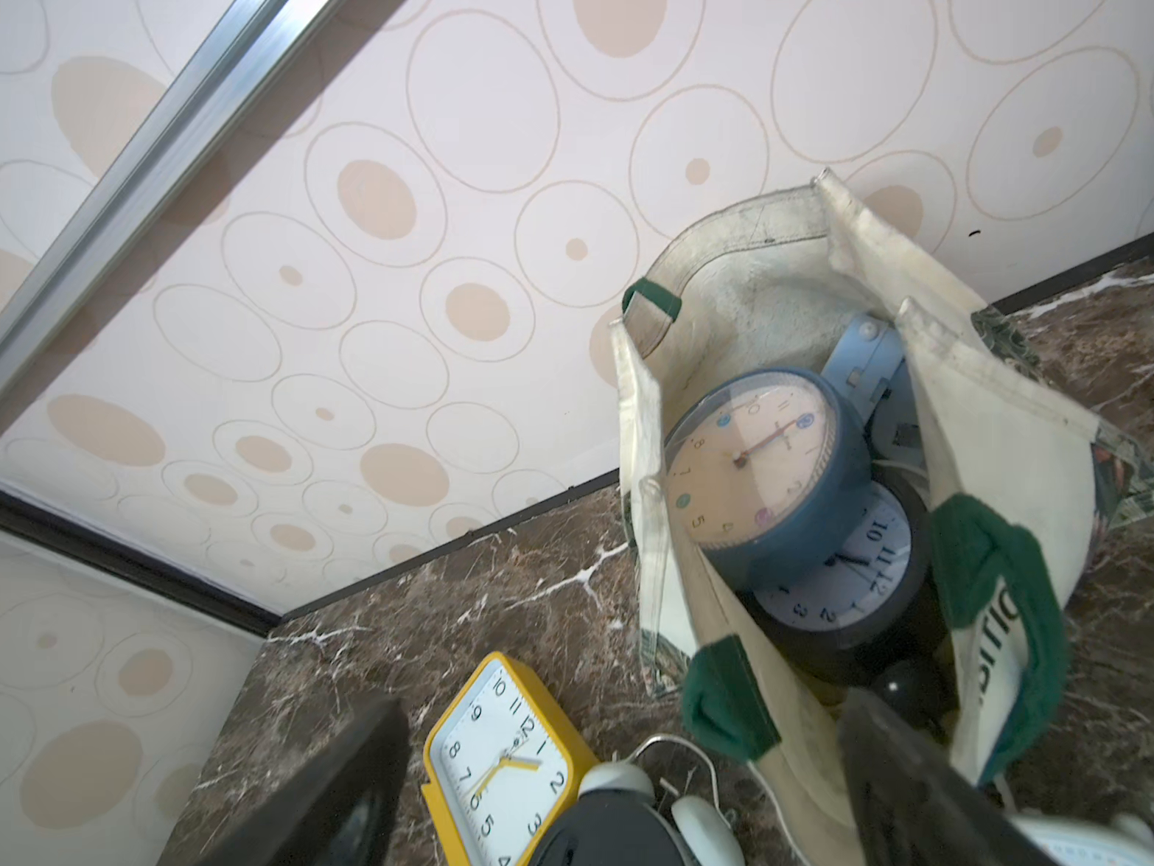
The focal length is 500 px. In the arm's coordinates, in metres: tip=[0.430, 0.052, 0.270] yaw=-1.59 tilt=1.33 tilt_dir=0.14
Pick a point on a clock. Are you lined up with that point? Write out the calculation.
Clock: at (764, 449)
Where the gripper would land if lowered vertically: (799, 835)
Error right in the picture ≈ 0.018 m (as if seen from straight overhead; perspective puts the point's pixel left of the landing spot)
Error up in the picture ≈ 0.164 m
Picture right, in the arm's axes = (cos(yaw), sin(yaw)) = (cos(-1.59), sin(-1.59)) = (-0.019, -1.000)
Picture up, in the arm's axes = (-sin(yaw), cos(yaw)) = (1.000, -0.019)
Move = error right * picture right + error up * picture up = 0.018 * (-0.019, -1.000) + 0.164 * (1.000, -0.019) = (0.164, -0.021) m
Target = tip + move = (0.430, 0.052) + (0.164, -0.021) = (0.594, 0.031) m
Distance to move = sqrt(0.164^2 + (-0.021)^2) = 0.165 m
Lined up (within 0.02 m)? 0.165 >= 0.02, so no
